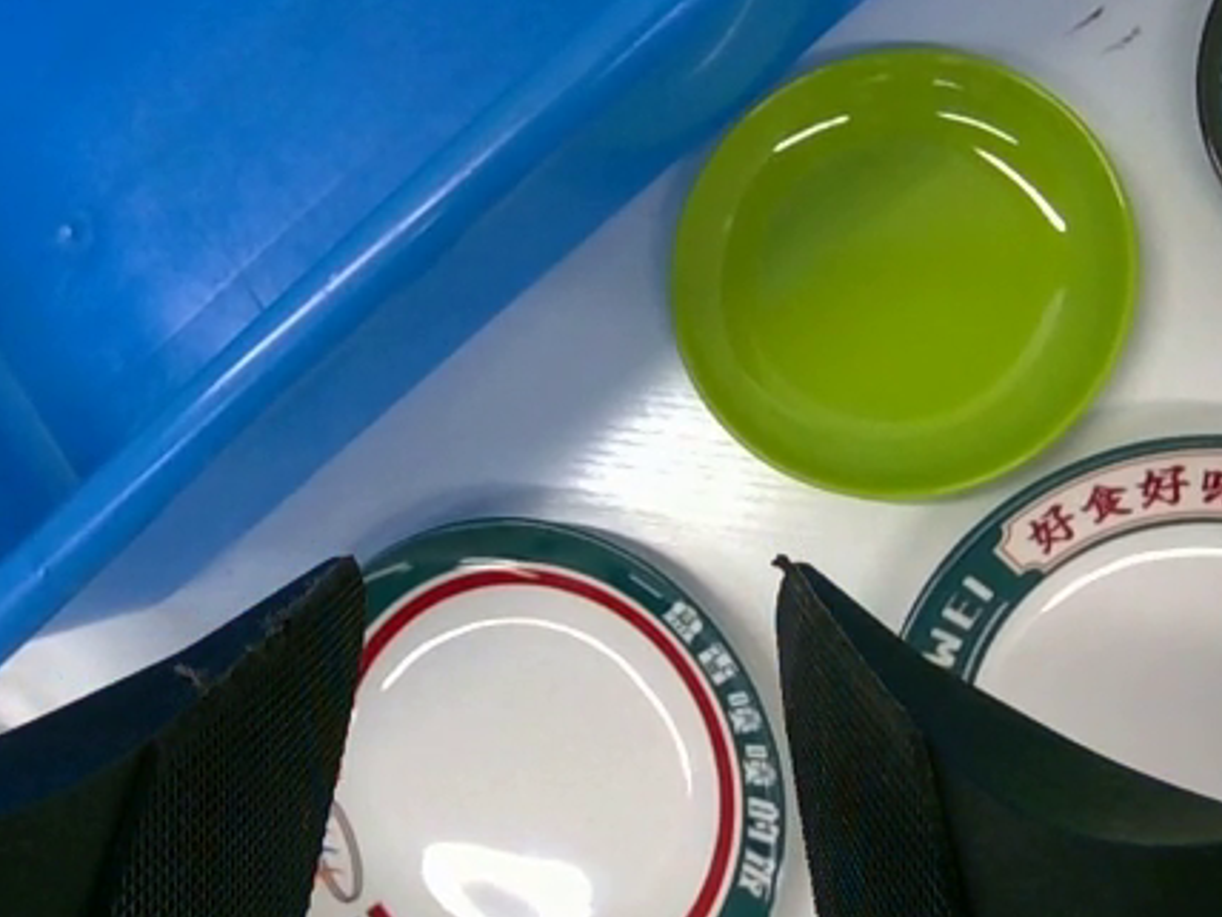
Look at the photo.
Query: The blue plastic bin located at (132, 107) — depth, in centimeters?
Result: Maybe 48 centimeters.
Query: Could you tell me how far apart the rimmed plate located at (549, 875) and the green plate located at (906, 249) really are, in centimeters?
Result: Close to 25 centimeters.
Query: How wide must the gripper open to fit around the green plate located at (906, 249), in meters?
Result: It measures about 0.15 meters.
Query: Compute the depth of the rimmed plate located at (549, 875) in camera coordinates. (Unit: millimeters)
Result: 405 millimeters.
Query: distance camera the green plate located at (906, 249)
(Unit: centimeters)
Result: I'd say 38 centimeters.
